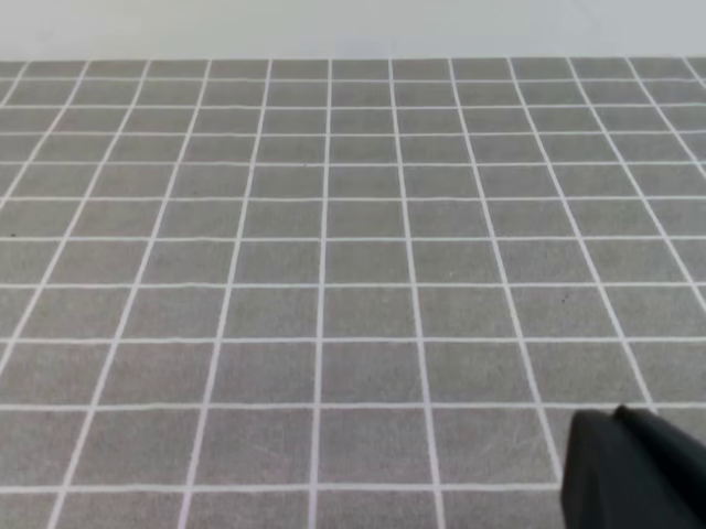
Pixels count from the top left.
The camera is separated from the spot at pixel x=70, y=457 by thirty-one centimetres.
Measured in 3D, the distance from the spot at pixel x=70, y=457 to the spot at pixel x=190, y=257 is fifteen centimetres.
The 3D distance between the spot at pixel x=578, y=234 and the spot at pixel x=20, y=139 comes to forty-two centimetres.
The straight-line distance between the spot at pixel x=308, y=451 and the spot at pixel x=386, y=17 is forty-five centimetres.
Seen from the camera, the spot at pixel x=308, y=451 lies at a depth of thirty-two centimetres.
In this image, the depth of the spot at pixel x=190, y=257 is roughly forty-two centimetres.
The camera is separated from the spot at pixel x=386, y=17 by sixty-two centimetres.
